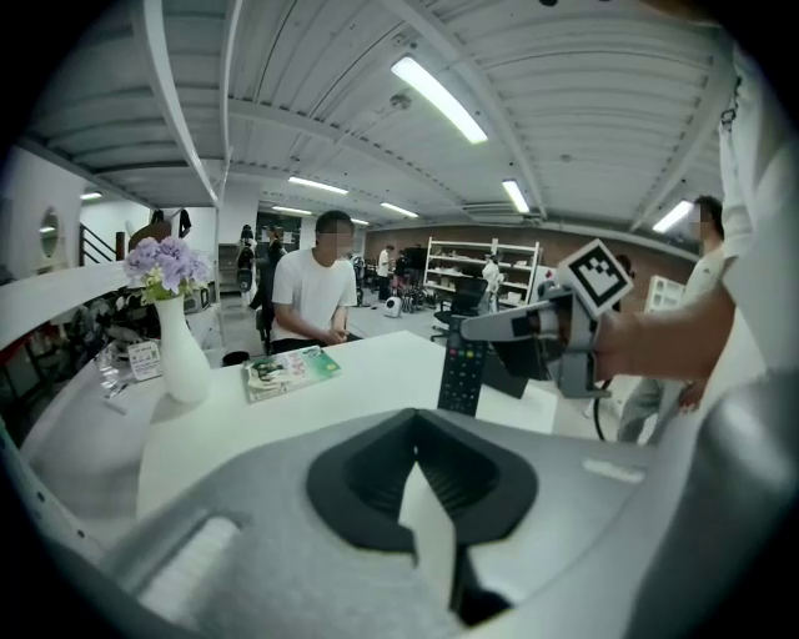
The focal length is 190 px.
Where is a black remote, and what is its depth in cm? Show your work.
Pixel: (462, 378)
Opposite edges: (444, 363), (483, 369)
Apparent size = √((483 - 444)² + (369 - 363)²) = 39 px
Actual size ≈ 4.6 cm
Distance from the camera = focal length × actual size / apparent size = 190 × 4.6 / 39 = 22.4 cm
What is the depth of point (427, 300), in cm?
481.6
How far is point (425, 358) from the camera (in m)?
0.59
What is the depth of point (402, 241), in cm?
600.7
